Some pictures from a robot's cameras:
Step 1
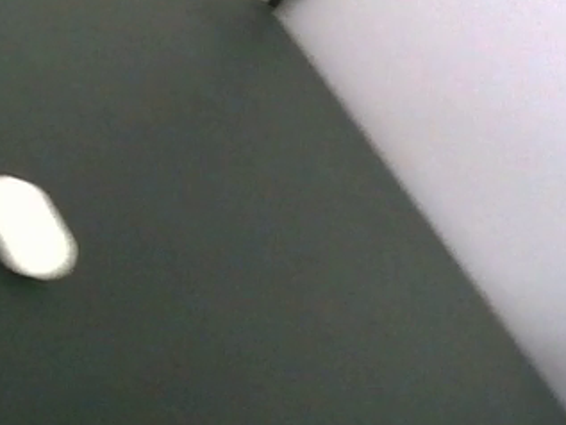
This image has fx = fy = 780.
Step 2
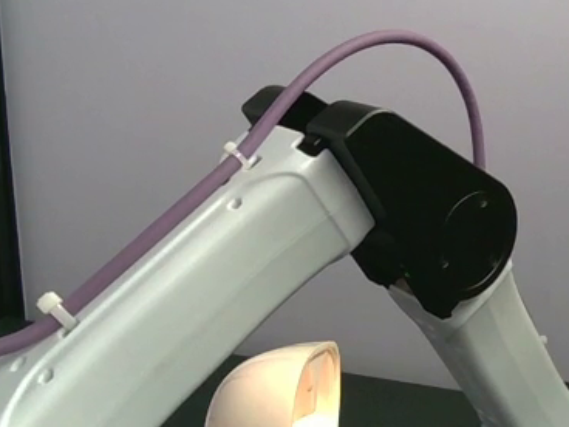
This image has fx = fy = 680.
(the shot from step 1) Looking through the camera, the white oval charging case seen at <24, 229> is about 42.4 centimetres away.
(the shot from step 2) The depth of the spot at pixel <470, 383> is 38.4 centimetres.
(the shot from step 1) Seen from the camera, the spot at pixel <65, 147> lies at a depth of 53.0 centimetres.
